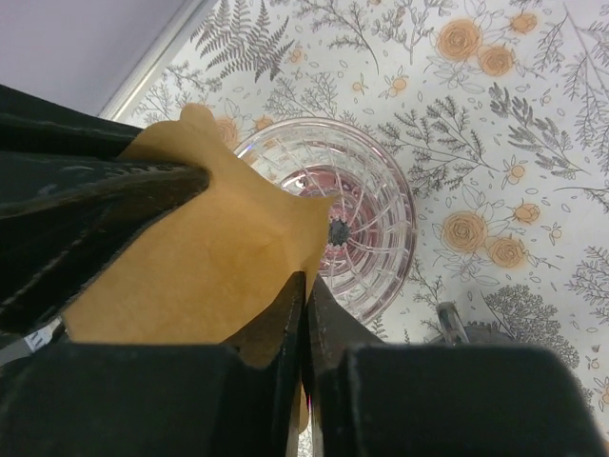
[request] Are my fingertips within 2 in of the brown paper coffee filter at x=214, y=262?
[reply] yep
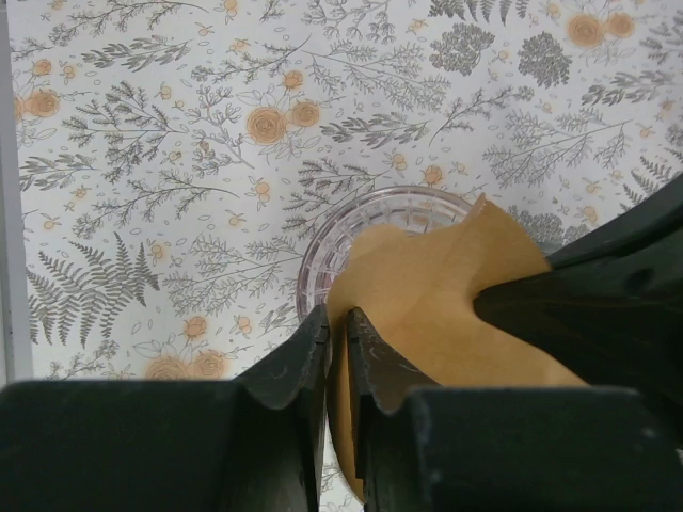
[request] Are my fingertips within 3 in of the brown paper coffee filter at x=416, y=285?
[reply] yep
